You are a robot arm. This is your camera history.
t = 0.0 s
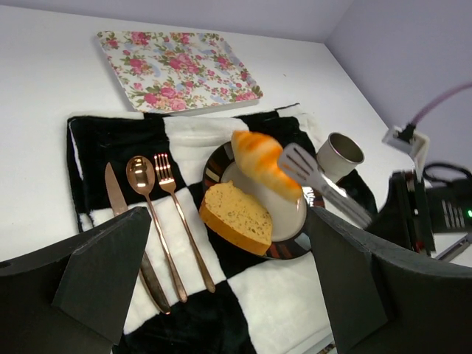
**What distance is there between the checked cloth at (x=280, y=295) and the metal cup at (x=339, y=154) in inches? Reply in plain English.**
Straight-line distance, the checked cloth at (x=280, y=295) to the metal cup at (x=339, y=154): 10.1 inches.

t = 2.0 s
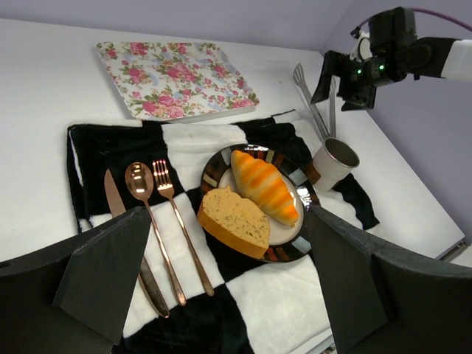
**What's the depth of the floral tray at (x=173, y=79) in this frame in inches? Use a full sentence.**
From the look of it, the floral tray at (x=173, y=79) is 23.4 inches from the camera.

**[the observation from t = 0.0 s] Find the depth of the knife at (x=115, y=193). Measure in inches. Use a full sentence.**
The depth of the knife at (x=115, y=193) is 15.1 inches.

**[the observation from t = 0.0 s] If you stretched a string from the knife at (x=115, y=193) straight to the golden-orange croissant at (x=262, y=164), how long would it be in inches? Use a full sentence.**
The estimated distance from the golden-orange croissant at (x=262, y=164) to the knife at (x=115, y=193) is 8.0 inches.

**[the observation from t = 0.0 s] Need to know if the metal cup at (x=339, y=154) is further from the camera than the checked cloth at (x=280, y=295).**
yes

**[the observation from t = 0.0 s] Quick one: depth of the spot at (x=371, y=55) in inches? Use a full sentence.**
The depth of the spot at (x=371, y=55) is 33.2 inches.

